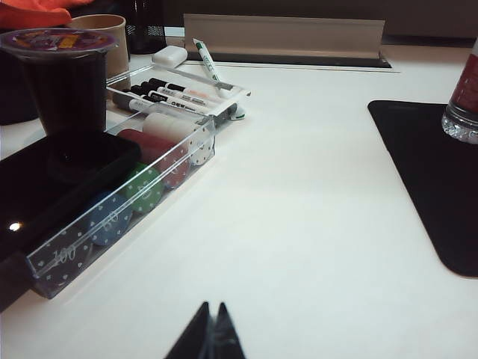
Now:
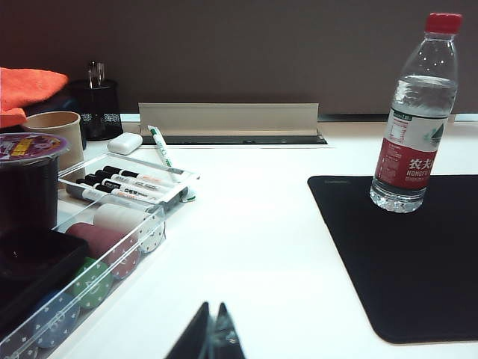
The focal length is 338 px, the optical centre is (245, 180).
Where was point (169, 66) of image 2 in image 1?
out of view
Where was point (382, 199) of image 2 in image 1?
[457, 127]
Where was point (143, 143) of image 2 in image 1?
[188, 58]
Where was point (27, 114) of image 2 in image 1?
[71, 15]
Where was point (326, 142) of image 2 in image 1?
[389, 66]
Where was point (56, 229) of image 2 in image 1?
[107, 131]
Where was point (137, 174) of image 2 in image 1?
[183, 88]
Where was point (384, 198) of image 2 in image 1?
[459, 126]
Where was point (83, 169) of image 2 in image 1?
[128, 79]
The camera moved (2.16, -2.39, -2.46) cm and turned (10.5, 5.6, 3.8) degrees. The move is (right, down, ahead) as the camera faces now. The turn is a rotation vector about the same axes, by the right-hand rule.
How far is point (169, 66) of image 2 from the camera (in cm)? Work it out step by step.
Match in image 1: out of view, so can't triangulate
Estimated depth ≈ 68.4 cm
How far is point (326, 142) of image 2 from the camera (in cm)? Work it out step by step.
Match in image 1: (389, 66)
Lens distortion: small
Corrected for the turn = (389, 66) rotated by (-10.5, -5.6, -3.8) degrees = (341, 127)
Shift in x = 341 − 326 = 15 px
Pixels from centre = 341 − 245 = 96 px
Depth = (focal length × move right − pixels from centre × move ahead) ÷ shift = (338 × 2.16 − 96 × (-2.46)) ÷ 15 = (730.08 − (-236.16)) ÷ 15 = 966.24 ÷ 15 = 64.4 cm
